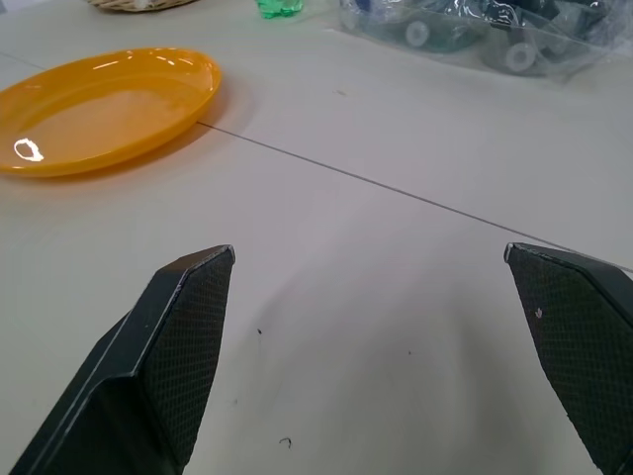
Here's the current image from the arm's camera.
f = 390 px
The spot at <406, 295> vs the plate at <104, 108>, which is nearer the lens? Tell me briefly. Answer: the spot at <406, 295>
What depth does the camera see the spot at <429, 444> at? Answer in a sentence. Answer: The depth is 123 millimetres.
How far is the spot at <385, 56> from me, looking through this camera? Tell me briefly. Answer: About 389 millimetres.
